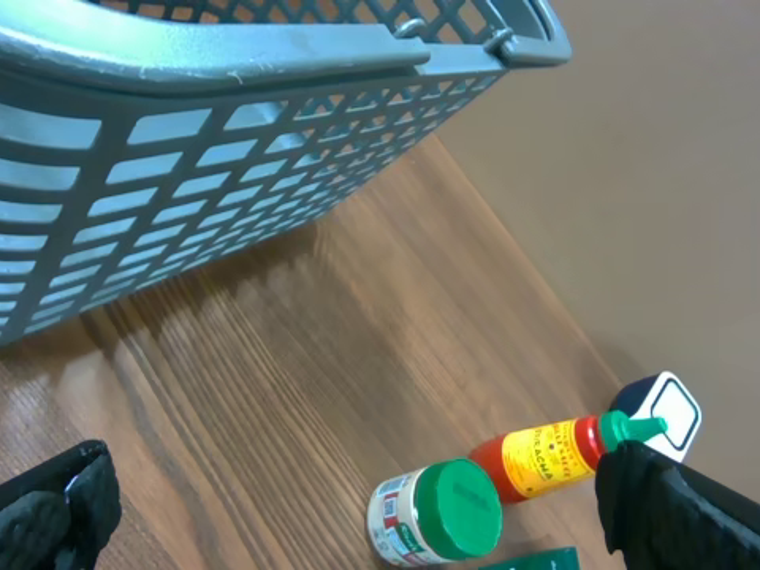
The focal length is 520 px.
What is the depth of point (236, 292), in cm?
42.9
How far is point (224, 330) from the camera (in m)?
0.405
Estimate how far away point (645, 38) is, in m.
0.624
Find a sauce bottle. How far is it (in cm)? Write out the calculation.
Pixel: (534, 459)
Edges: (562, 422), (581, 479)
Span in pixels = √((581 − 562)² + (479 − 422)²) = 60 px
Actual span ≈ 4.8 cm
Distance from the camera = focal length × actual span ÷ span in pixels = 520 × 4.8 ÷ 60 = 41.6 cm
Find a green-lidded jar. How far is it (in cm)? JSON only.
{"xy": [436, 505], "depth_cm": 34.6}
